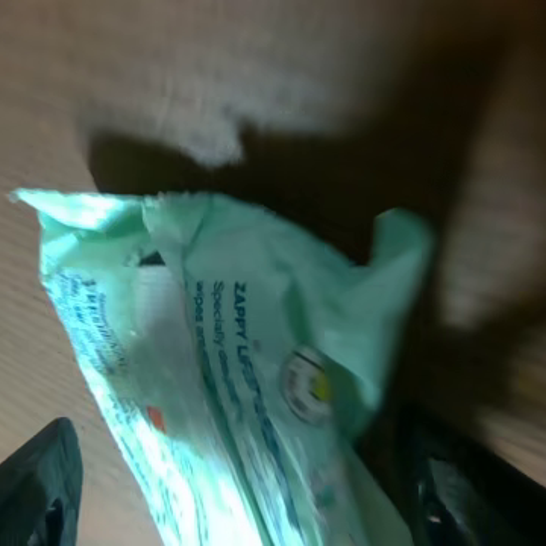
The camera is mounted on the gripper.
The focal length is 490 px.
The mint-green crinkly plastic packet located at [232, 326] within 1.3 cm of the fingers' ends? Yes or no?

no

